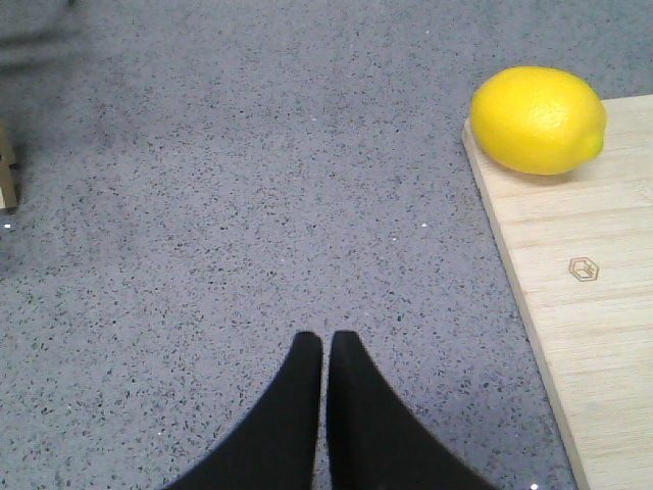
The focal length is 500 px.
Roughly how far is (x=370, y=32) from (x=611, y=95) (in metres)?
0.213

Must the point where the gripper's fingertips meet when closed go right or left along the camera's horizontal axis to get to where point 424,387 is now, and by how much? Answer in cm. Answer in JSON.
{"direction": "right", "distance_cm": 5.7}

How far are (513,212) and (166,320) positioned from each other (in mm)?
237

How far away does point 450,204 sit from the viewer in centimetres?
36.1

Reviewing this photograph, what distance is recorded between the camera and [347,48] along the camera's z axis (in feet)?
1.521

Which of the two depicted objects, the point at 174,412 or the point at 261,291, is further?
the point at 261,291

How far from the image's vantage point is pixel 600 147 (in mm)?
306

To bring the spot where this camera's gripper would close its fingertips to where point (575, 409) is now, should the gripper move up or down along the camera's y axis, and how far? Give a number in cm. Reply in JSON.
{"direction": "down", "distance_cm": 6.3}

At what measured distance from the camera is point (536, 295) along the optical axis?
0.980 ft

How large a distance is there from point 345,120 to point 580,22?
23.9 cm

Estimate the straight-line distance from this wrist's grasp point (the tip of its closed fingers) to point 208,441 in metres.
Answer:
0.203

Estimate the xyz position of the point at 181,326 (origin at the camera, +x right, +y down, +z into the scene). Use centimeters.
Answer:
(-9.4, 6.5, 32.5)

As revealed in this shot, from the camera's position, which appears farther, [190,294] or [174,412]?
[190,294]

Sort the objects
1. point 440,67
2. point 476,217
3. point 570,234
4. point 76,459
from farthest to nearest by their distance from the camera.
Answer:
point 440,67 → point 476,217 → point 570,234 → point 76,459

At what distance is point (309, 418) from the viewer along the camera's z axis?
80 mm

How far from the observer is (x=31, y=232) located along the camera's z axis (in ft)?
1.232

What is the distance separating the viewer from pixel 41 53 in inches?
19.36

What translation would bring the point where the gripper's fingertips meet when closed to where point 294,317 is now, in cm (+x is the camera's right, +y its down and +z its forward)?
(-2.1, 2.7, 20.6)

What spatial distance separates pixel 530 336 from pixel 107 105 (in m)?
0.384

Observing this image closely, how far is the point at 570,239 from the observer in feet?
1.040

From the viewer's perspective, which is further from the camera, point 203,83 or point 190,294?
point 203,83

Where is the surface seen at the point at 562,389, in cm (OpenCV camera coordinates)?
(12.5, 8.7, 26.9)

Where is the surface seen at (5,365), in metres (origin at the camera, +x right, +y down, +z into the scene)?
(-0.202, 0.089, 0.320)

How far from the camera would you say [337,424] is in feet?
0.313

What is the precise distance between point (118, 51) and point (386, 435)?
0.500m

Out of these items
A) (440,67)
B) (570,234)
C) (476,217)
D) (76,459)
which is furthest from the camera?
(440,67)

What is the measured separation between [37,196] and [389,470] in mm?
406
